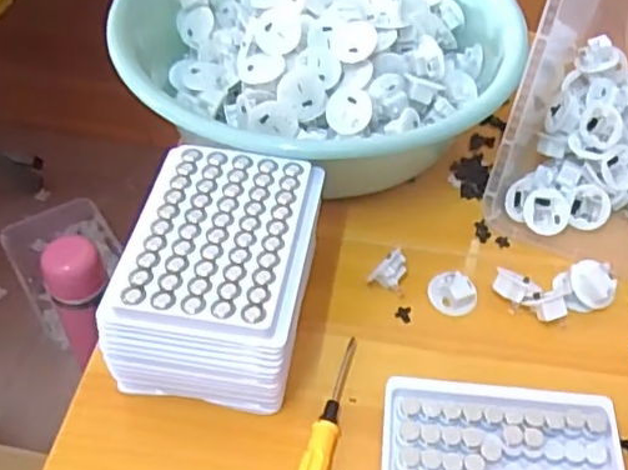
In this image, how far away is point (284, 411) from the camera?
0.417 m

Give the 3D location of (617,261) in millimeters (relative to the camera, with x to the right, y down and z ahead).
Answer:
(212, 19, 484)

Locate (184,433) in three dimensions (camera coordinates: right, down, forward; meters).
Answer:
(-0.074, 0.113, 0.411)

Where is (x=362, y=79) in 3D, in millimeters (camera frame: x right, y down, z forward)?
(34, -107, 482)

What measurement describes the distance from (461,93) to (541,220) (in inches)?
4.19

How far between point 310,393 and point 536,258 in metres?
0.186

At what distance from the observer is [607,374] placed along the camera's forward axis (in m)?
0.438

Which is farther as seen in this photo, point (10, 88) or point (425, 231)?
point (10, 88)

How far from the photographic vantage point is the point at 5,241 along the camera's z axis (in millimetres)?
1003

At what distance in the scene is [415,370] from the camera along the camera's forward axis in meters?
0.444

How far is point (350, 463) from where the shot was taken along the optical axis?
0.401 meters

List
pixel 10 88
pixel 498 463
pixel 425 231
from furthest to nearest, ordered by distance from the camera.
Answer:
pixel 10 88
pixel 425 231
pixel 498 463

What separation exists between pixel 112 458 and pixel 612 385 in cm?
29.9

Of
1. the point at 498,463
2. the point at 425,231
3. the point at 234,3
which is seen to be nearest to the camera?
the point at 498,463

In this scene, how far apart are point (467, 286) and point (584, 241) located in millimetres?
103

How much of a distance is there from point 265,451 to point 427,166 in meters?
0.240

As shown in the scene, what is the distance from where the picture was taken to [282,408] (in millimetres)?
417

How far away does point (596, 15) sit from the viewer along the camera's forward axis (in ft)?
1.655

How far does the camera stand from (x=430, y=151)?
1.709ft

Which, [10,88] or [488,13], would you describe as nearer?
[488,13]

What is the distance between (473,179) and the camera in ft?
1.738

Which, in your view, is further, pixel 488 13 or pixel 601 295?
pixel 488 13

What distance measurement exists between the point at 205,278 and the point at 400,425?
0.135 meters
